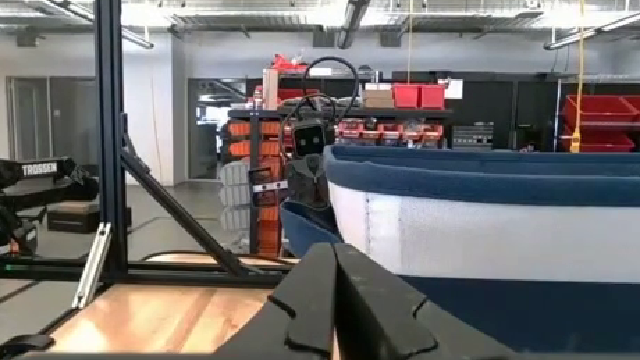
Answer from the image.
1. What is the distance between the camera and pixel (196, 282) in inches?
30.1 in
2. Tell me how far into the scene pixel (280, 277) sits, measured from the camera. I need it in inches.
30.3 in
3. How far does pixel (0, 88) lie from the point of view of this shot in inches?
174.7 in
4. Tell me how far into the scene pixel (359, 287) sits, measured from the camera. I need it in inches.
3.2 in
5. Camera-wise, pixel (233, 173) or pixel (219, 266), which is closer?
pixel (219, 266)
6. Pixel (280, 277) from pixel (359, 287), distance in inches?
27.9 in
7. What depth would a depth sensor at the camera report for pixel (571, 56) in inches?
168.1 in
